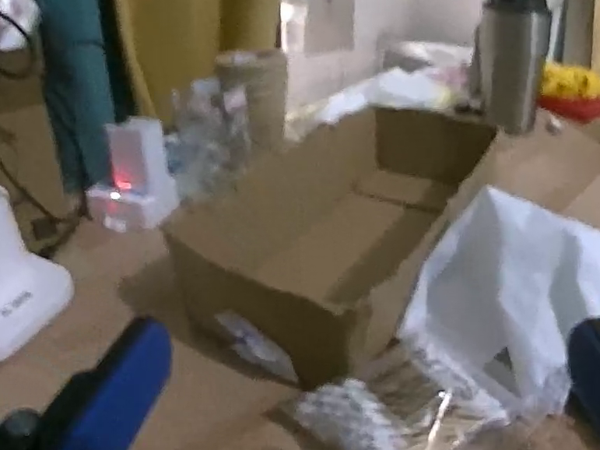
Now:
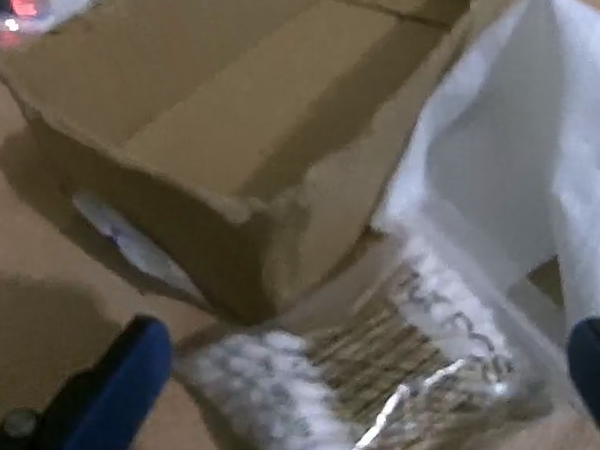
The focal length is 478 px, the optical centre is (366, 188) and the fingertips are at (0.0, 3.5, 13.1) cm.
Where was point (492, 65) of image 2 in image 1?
[461, 238]
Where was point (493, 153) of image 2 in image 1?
[465, 288]
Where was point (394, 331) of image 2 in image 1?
[416, 378]
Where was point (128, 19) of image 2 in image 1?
[236, 207]
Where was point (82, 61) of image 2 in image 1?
[211, 230]
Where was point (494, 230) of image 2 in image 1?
[469, 333]
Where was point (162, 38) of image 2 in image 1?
[252, 220]
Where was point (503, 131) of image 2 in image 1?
[469, 275]
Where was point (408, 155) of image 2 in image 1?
[415, 294]
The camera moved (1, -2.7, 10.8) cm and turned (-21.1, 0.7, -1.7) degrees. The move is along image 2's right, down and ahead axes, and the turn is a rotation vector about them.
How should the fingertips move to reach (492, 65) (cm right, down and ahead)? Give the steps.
Same point in image 1: (461, 238)
Lens distortion: too large to triangulate
Depth: about 13.7 cm
Right of the camera: about 3.8 cm
Down from the camera: about -3.7 cm
From the fingertips = (right, down, depth) - fingertips = (3.8, -3.7, 13.7) - (0.0, 3.5, 13.1) = (3.8, -7.2, 0.6) cm
Between the fingers? no
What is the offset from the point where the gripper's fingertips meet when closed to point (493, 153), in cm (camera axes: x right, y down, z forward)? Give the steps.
Same point in image 1: (465, 288)
Lens distortion: too large to triangulate
Depth: about 14.4 cm
Right of the camera = (x - centre x) * depth / focal length = (493 - 366) * 14.4 / 478 = 3.8 cm
Down from the camera = (y - centre y) * depth / focal length = (153 - 188) * 14.4 / 478 = -1.1 cm
From the fingertips = (right, down, depth) - fingertips = (3.8, -1.1, 14.4) - (0.0, 3.5, 13.1) = (3.8, -4.6, 1.3) cm
Between the fingers? no
